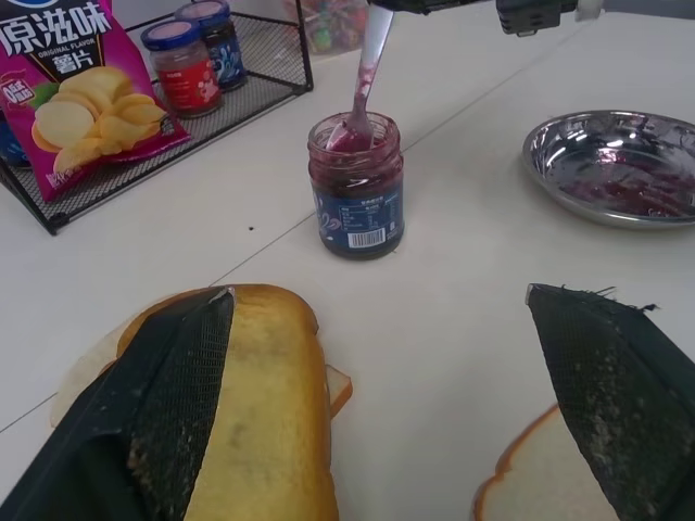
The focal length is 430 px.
The depth of the spot at <194, 97> minus the depth of the spot at <689, 174> comes out to 5 in.
The nearer to the camera, of the spot at <257, 423> and the spot at <63, 131>, is the spot at <257, 423>.
The range from the camera to the spot at <482, 125> is 15 in.
